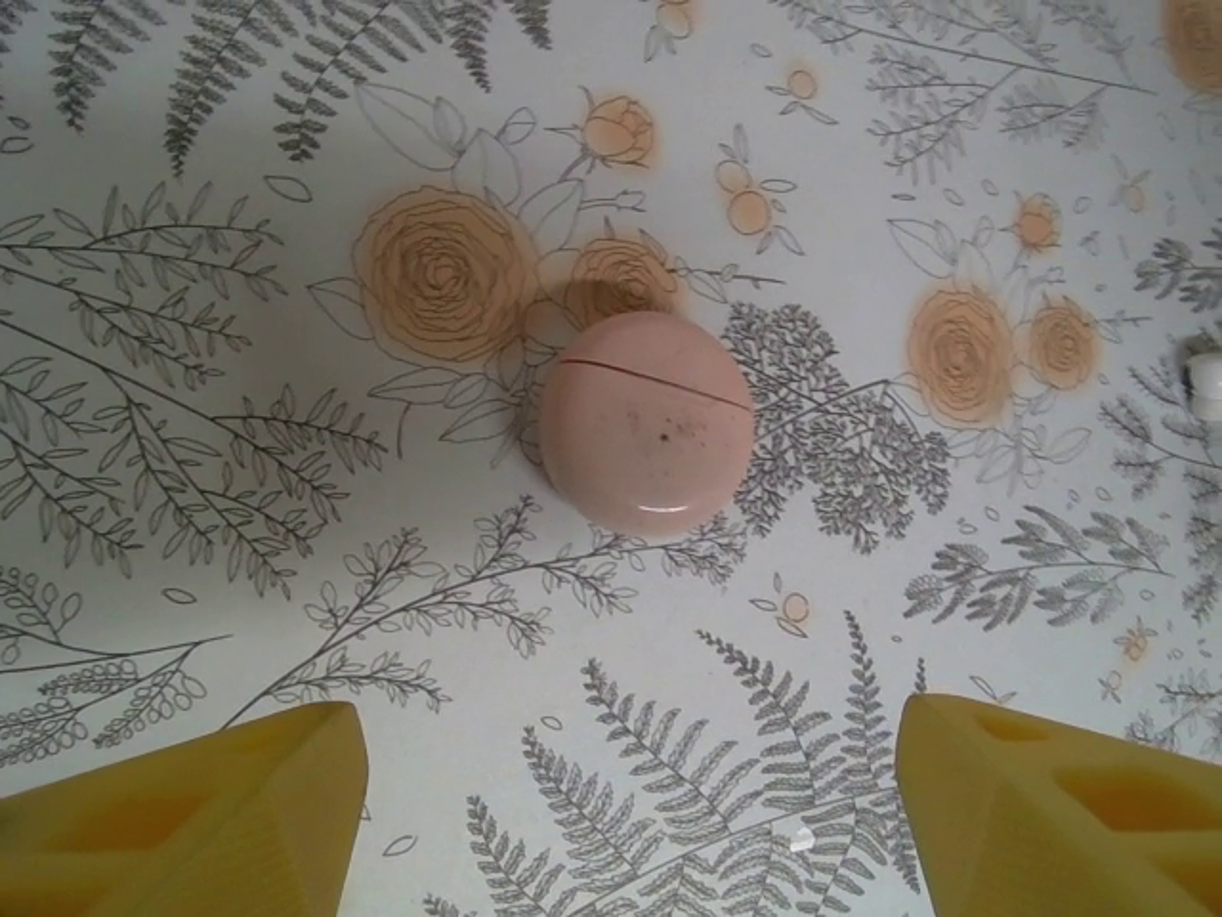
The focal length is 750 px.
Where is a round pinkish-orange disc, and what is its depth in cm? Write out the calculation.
Location: (644, 423)
Edges: (646, 310), (646, 537)
Apparent span = 537 - 310 = 227 px
True span ≈ 4.9 cm
Depth = focal length × true span / apparent span = 750 × 4.9 / 227 = 16.2 cm
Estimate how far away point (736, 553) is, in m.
0.185
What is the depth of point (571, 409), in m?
0.152
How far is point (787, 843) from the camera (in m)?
0.184
